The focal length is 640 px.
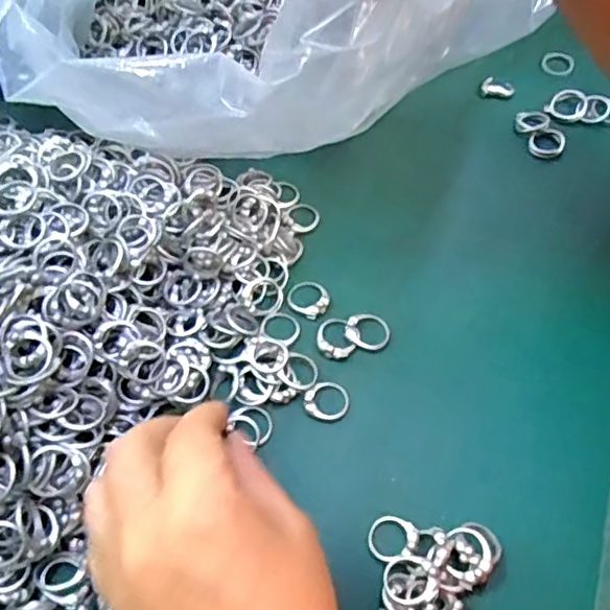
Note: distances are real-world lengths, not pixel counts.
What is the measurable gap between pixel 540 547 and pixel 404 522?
0.061 metres

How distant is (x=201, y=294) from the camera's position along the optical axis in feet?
1.111

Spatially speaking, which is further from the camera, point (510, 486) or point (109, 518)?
point (510, 486)

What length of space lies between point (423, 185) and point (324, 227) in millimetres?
70

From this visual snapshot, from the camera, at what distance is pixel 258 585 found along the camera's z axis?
0.199 meters

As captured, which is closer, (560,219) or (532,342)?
(532,342)

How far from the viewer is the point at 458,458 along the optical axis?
1.007ft

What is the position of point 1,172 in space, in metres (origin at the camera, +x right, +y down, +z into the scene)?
(-0.152, -0.066, 0.320)

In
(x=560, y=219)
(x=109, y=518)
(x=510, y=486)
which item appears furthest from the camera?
(x=560, y=219)

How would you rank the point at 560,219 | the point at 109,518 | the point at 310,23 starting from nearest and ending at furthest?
the point at 109,518 < the point at 310,23 < the point at 560,219

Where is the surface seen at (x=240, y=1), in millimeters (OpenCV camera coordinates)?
(-41, -194, 409)

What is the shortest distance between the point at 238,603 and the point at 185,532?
2.7 cm

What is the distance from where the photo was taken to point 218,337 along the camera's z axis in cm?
33.2

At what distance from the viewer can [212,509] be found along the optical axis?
0.673 ft

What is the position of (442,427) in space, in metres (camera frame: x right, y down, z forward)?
(0.068, 0.061, 0.315)

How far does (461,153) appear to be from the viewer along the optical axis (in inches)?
15.89

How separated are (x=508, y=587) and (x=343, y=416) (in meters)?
0.105

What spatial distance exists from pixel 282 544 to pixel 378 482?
9.7 centimetres

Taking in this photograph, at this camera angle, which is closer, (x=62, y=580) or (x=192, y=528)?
(x=192, y=528)

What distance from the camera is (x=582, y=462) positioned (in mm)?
303

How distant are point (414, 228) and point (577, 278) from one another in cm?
9.4

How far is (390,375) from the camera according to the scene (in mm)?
328

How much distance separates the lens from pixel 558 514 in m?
0.292
